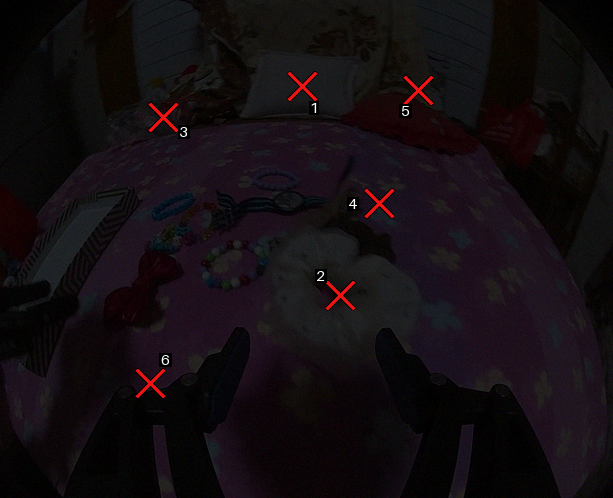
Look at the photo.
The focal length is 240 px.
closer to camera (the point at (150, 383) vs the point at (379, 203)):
The point at (150, 383).
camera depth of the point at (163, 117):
654 millimetres.
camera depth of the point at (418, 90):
661 millimetres.
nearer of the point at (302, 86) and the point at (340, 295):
The point at (340, 295).
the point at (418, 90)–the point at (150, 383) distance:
1127 millimetres.
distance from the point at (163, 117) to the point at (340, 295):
986 millimetres.
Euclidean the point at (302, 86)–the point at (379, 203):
698 millimetres.
